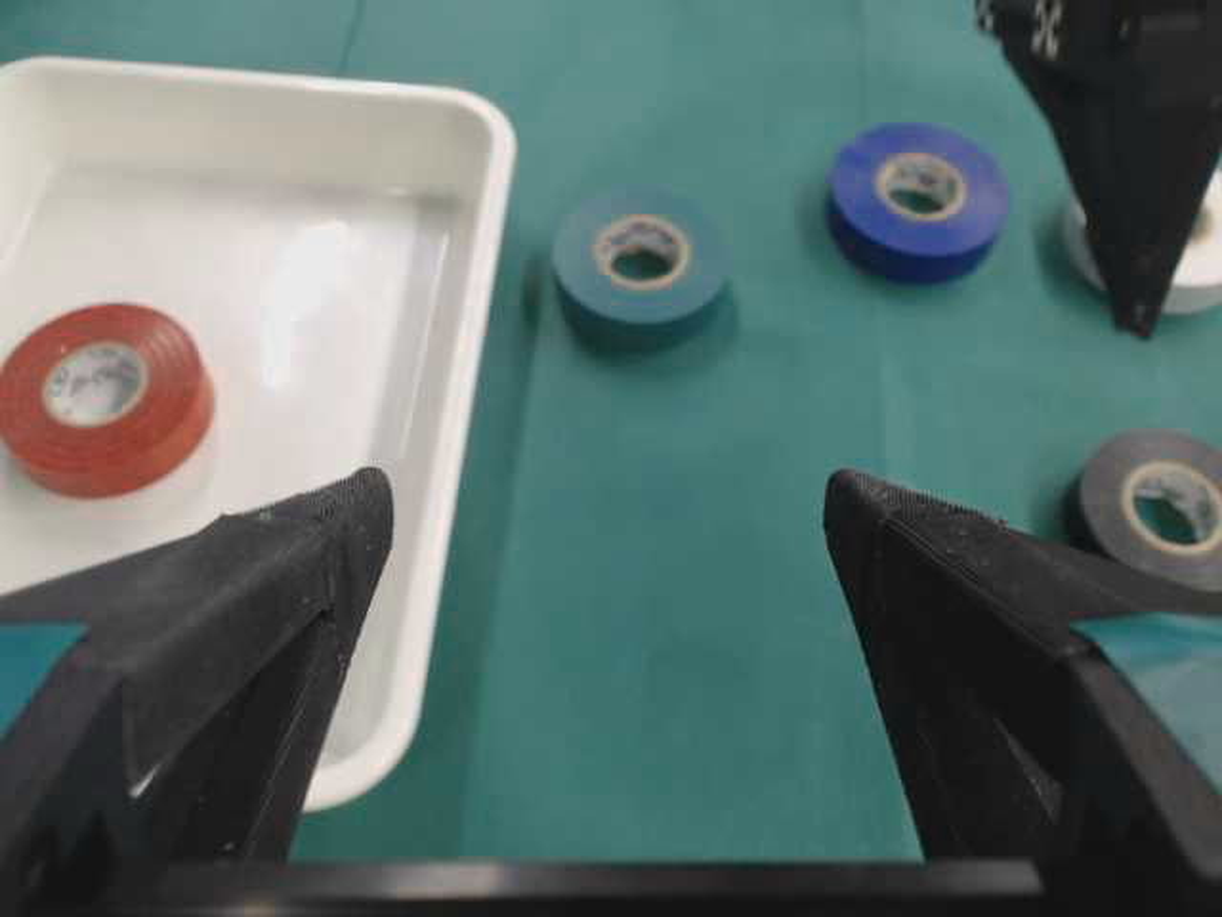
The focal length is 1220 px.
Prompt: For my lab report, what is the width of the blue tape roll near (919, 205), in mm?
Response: 74 millimetres

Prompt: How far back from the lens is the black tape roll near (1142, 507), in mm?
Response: 454 millimetres

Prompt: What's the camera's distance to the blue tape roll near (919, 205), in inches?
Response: 20.7 inches

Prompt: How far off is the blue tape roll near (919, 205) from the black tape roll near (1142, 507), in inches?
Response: 6.3 inches

